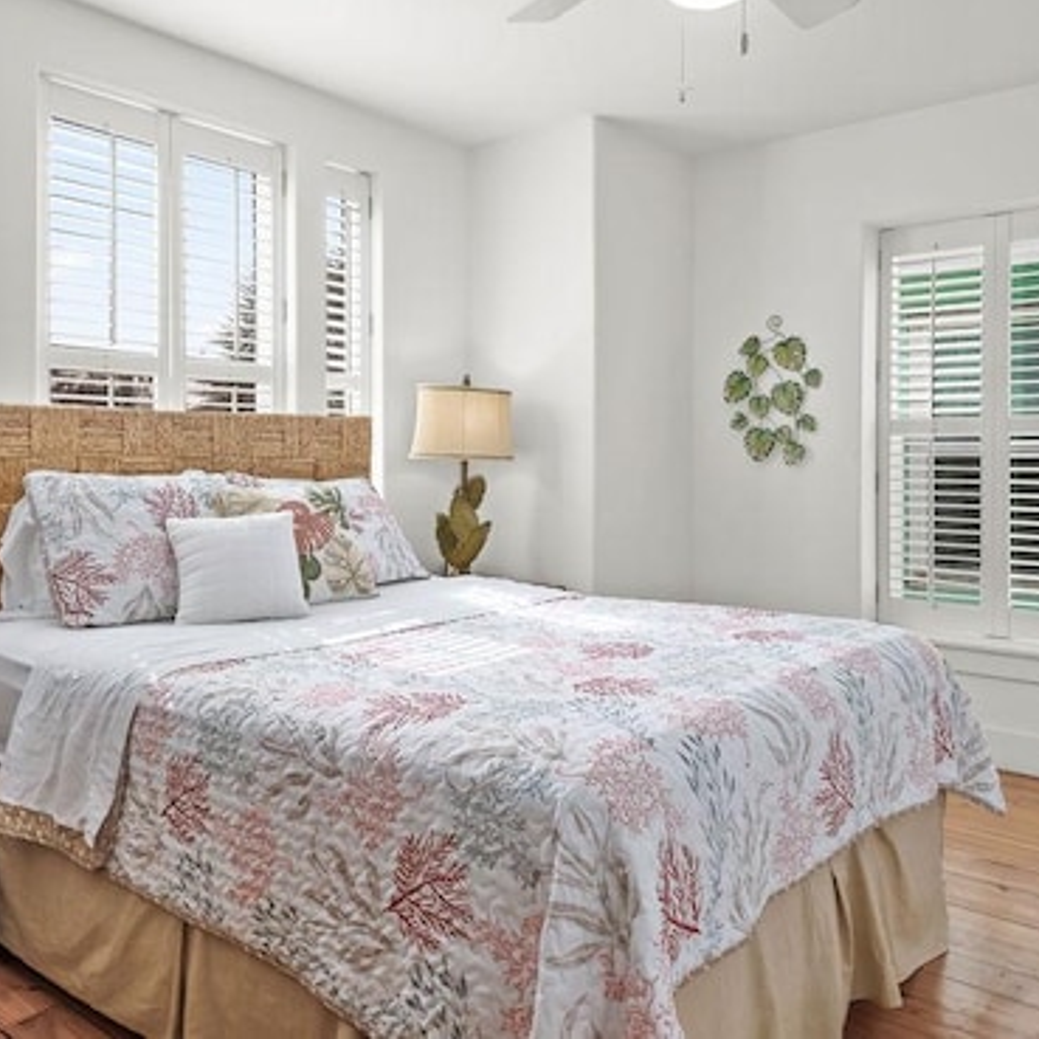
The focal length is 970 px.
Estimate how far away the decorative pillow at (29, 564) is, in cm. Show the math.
Edges: (21, 496), (45, 618)
Real size ≈ 36.0 cm
Size in pixels = √((45 − 21)² + (618 − 496)²) = 124 px
Depth = focal length × real size ÷ size in pixels = 970 × 36.0 ÷ 124 = 281.6 cm
